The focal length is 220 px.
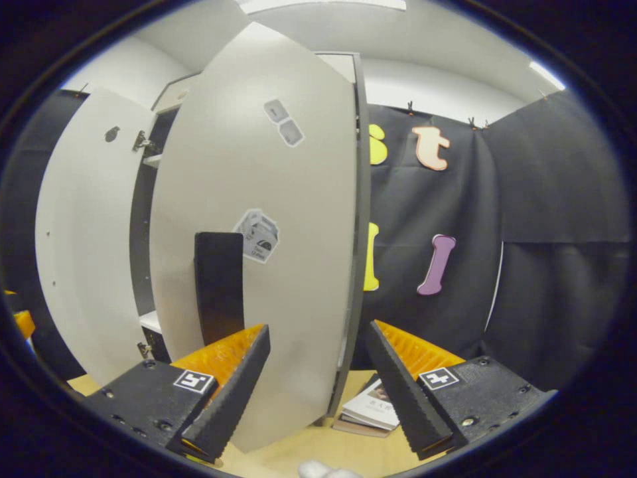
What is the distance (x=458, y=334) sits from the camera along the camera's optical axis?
2.487 feet

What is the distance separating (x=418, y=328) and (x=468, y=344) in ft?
1.087

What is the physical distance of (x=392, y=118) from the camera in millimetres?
872

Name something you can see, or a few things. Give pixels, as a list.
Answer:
- book [374, 412]

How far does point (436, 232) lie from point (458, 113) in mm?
801

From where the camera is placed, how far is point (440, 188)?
2.664 feet

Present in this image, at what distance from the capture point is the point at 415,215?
835 millimetres

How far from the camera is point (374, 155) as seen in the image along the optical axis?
2.884ft

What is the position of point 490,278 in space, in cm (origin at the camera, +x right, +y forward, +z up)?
(79.1, 71.9, -19.7)

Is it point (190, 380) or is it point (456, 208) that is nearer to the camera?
point (190, 380)

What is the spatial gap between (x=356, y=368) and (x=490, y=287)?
0.780 meters

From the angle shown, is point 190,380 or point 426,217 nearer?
point 190,380

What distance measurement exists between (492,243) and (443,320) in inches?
17.99

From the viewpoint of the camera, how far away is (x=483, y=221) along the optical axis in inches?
29.30

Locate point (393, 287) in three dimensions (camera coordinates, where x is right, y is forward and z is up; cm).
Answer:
(32.1, 83.9, -23.3)

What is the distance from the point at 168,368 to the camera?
62 mm

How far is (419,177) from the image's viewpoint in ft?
2.741
